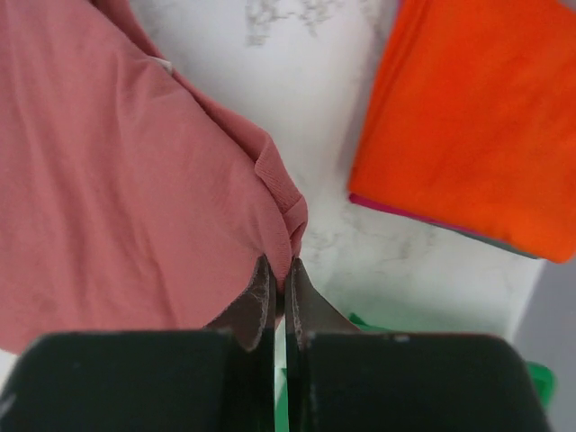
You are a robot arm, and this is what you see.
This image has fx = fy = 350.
[request] Pick the nearer of the pinched hem near (x=291, y=216) and pixel (x=64, y=391).
A) the pinched hem near (x=291, y=216)
B) pixel (x=64, y=391)
[reply] B
[request] What's the camera's distance to pixel (x=193, y=66)?
A) 11 centimeters
B) 25 centimeters
[reply] B
[request] camera to pixel (x=266, y=260) longer than camera to pixel (x=200, y=265)?
A) Yes
B) No
[reply] B
[request] Pixel (x=23, y=215) is it farther from camera than pixel (x=473, y=236)?
A) Yes
B) No
[reply] B
[request] Where along the depth axis is pixel (x=153, y=242), counting from the camera?
A) 29 centimeters
B) 58 centimeters
C) 20 centimeters
D) 41 centimeters
[reply] C
